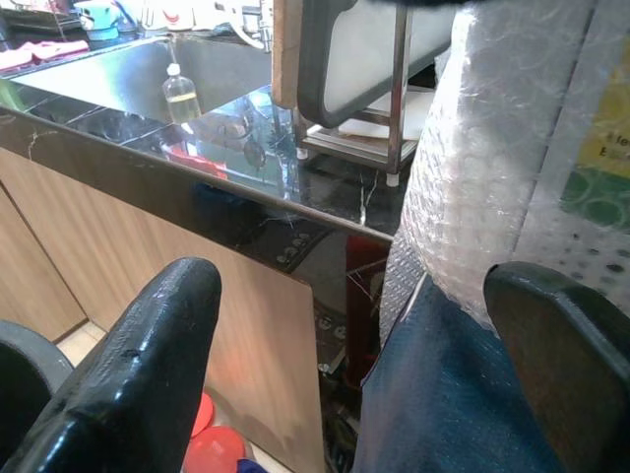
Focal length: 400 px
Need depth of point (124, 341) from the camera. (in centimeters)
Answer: 6.3 cm.
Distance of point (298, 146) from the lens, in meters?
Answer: 0.435 m.
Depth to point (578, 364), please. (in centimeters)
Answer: 6.8 cm.
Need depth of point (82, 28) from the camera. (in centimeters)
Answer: 113.0 cm.
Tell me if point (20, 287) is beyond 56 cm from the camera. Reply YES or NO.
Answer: YES.
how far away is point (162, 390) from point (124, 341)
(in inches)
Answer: 0.4 in.
